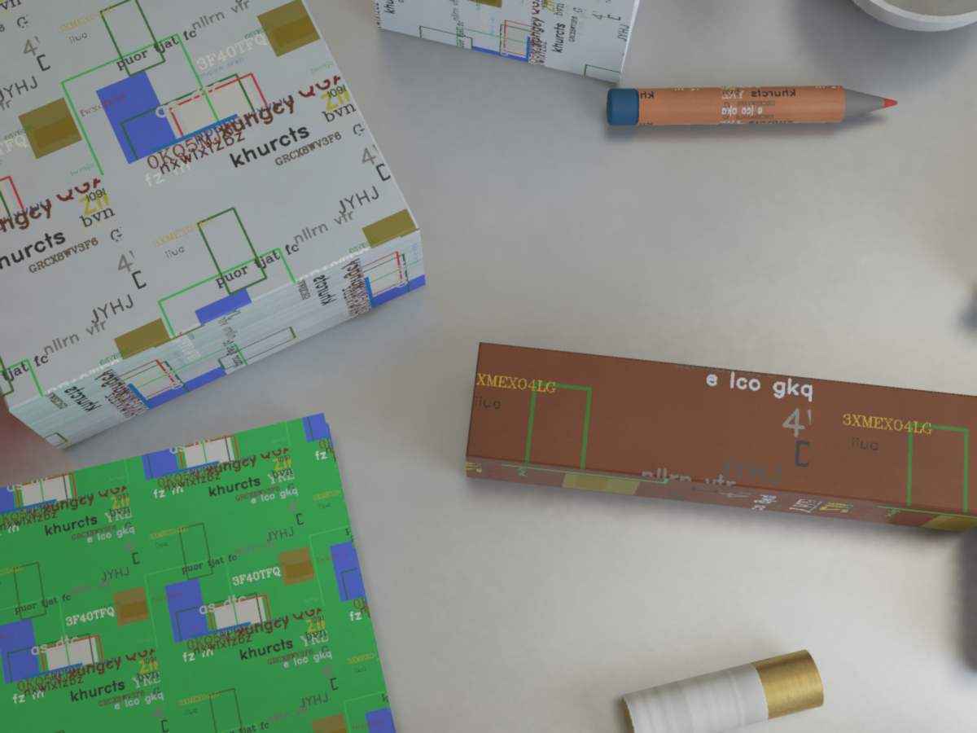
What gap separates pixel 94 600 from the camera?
50.1 centimetres

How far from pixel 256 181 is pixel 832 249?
0.766 ft

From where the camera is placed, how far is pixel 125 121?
507 millimetres

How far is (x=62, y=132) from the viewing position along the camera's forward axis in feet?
1.658

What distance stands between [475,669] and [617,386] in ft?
0.387

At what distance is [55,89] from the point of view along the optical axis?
1.674 ft

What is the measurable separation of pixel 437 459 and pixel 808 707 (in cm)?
16.5

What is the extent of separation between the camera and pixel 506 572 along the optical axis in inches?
20.58

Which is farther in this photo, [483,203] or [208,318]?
[483,203]

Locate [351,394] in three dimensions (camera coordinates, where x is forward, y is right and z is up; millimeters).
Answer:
(542, -54, -11)

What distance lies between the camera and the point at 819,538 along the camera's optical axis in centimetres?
52.7

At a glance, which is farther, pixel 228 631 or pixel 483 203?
pixel 483 203

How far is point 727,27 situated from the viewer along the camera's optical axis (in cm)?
58.9

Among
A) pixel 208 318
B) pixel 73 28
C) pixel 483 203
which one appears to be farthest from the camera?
pixel 483 203

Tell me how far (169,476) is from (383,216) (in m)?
0.127

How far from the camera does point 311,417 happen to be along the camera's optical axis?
52.1 centimetres

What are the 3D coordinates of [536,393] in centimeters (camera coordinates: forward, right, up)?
(50.3, 1.8, -1.0)
